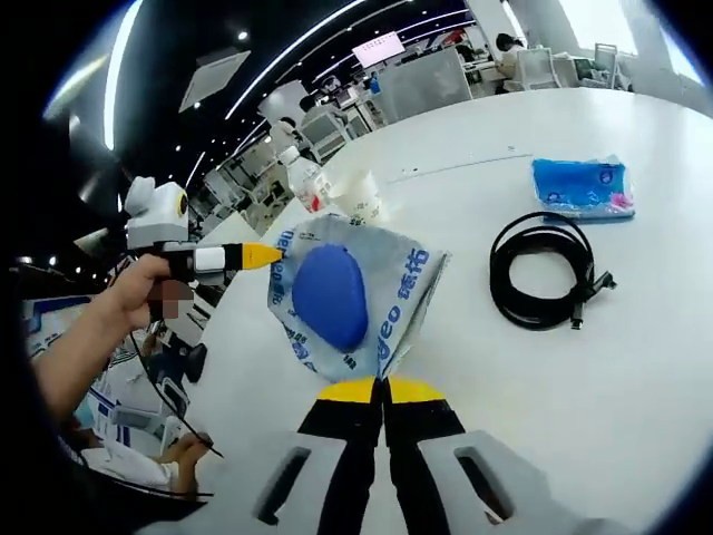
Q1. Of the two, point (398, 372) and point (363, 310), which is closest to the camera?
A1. Point (363, 310).

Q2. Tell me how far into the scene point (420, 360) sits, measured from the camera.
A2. 20.1 cm.

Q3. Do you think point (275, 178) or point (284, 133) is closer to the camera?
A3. Point (284, 133).

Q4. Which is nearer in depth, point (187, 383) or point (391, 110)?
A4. Point (187, 383).

